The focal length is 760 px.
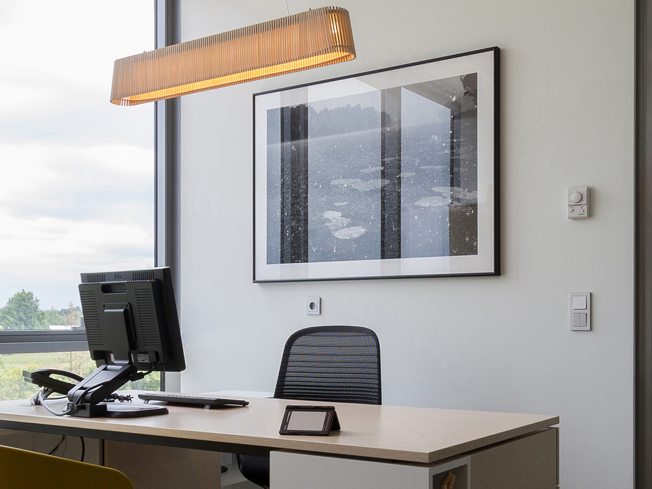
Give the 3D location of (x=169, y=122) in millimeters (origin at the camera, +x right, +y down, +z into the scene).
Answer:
(-950, -743, 4606)

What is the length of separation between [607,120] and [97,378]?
228 centimetres

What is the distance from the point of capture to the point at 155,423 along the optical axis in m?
2.18

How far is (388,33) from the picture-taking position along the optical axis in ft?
12.7

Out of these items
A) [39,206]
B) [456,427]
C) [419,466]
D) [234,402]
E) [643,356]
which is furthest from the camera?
[39,206]

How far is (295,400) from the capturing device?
9.65 ft

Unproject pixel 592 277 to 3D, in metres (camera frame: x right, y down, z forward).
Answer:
(1.10, 0.14, 3.27)

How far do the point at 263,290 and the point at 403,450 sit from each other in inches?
100

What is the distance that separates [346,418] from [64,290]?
2209mm

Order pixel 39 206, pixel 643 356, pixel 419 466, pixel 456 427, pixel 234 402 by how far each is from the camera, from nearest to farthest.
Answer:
pixel 419 466 < pixel 456 427 < pixel 234 402 < pixel 643 356 < pixel 39 206

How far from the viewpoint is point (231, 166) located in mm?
4363

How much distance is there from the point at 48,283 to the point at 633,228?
2.76 m

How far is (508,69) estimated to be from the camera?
3.52 m

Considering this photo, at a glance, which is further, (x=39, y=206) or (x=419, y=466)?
(x=39, y=206)

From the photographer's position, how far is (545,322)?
11.0ft

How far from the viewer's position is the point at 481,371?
3505mm

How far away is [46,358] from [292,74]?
2.01 m

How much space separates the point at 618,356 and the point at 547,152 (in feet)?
2.98

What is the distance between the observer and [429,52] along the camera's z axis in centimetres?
374

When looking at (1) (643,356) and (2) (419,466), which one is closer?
(2) (419,466)

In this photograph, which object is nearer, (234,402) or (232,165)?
(234,402)

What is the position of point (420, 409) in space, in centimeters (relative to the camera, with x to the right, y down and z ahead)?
(30, 54, 251)

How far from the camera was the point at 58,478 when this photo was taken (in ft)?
5.81
